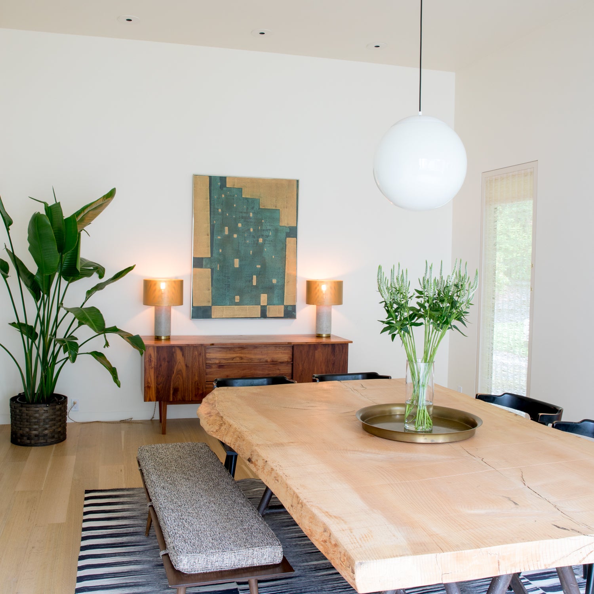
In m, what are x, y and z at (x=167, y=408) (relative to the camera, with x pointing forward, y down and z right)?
(5.32, 1.00, -1.16)

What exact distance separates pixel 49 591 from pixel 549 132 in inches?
176

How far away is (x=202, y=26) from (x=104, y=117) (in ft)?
3.72

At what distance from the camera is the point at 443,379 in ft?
20.2

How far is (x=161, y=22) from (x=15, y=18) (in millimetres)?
1130

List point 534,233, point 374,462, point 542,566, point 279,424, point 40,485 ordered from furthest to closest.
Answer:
point 534,233 > point 40,485 > point 279,424 > point 374,462 > point 542,566

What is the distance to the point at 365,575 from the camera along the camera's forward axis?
135 centimetres

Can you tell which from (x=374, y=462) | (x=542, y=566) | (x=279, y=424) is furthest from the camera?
(x=279, y=424)

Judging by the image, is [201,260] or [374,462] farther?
[201,260]

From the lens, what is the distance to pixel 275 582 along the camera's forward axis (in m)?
2.68

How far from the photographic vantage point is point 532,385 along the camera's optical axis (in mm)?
4789

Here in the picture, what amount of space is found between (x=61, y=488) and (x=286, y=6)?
371 centimetres

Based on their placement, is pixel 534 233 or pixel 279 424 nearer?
pixel 279 424

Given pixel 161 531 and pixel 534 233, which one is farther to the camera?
pixel 534 233

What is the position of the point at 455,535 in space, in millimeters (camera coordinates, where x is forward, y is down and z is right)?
(1488, 597, 399)

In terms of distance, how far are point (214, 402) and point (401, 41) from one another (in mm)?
3677

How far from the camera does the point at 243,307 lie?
5430 mm

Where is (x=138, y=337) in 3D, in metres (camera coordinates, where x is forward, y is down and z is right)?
(4.52, 0.31, -1.20)

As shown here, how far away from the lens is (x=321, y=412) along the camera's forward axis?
108 inches

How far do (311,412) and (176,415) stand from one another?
9.73 ft

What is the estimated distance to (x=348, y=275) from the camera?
576 centimetres

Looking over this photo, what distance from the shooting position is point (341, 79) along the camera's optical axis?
18.5 ft

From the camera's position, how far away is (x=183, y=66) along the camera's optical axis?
5.25 metres
